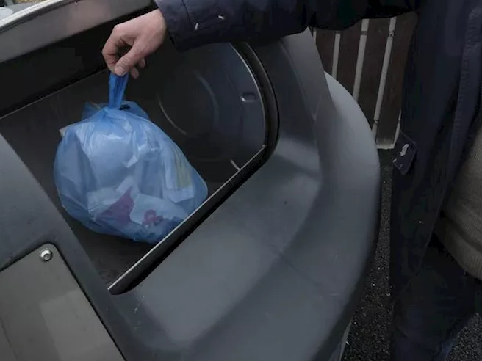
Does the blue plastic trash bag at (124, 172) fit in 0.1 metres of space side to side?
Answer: no
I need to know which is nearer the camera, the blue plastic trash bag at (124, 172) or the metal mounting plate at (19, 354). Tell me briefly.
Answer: Looks like the metal mounting plate.
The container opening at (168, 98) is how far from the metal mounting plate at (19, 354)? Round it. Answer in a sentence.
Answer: That's roughly 0.82 metres.
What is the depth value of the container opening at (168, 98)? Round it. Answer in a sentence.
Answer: It's about 1.45 metres away.
